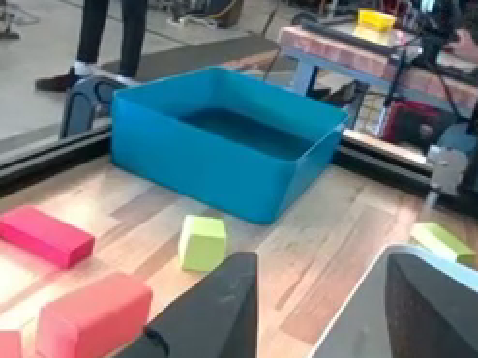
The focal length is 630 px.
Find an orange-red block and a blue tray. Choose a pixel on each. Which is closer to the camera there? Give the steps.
Orange-red block: pixel (91, 322), depth ≈ 33.8 cm
Blue tray: pixel (235, 153), depth ≈ 54.6 cm
Comparison: 33.8 < 54.6
Closer to the camera: orange-red block
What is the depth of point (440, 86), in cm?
178.5
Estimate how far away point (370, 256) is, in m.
0.57
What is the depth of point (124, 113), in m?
0.57
